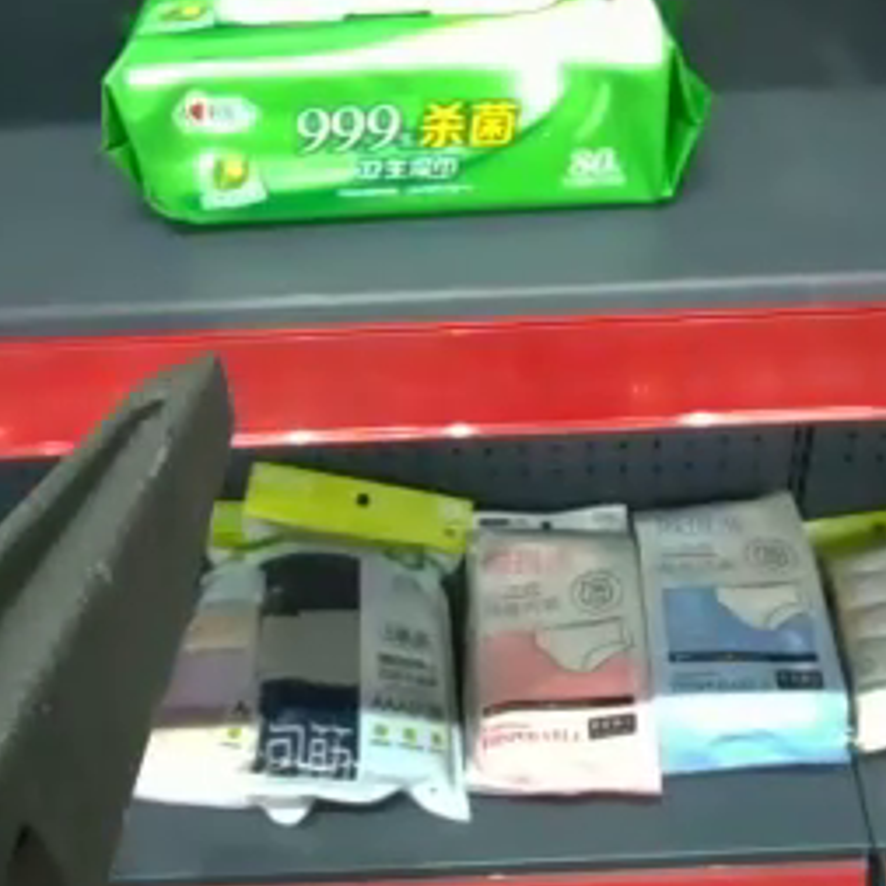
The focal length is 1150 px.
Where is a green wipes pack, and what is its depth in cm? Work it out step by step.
Position in the image: (404, 75)
Edges: (104, 85), (681, 55)
Span in the image = √((681 − 104)² + (85 − 55)²) = 578 px
Physical span ≈ 18.8 cm
Distance = focal length × physical span ÷ span in the image = 1150 × 18.8 ÷ 578 = 37.4 cm
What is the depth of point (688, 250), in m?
0.388
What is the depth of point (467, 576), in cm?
78.3
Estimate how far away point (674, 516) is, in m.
0.809
